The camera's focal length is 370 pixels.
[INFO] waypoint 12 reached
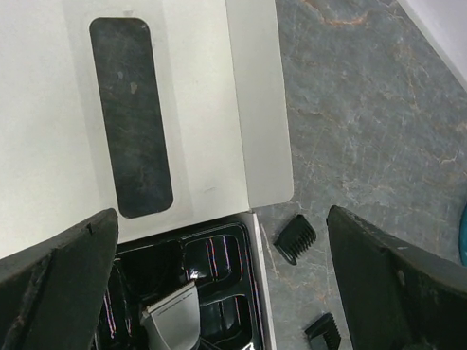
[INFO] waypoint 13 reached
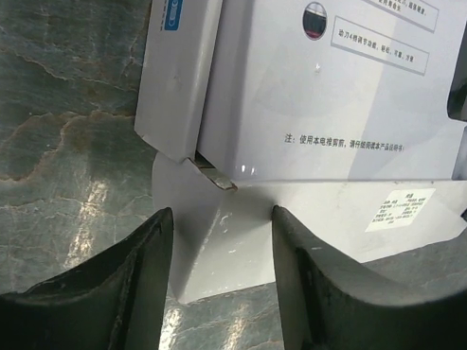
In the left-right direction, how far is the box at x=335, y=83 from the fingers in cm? Right: 4.7 centimeters
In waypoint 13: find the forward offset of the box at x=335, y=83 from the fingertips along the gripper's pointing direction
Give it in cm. 4.4 centimeters
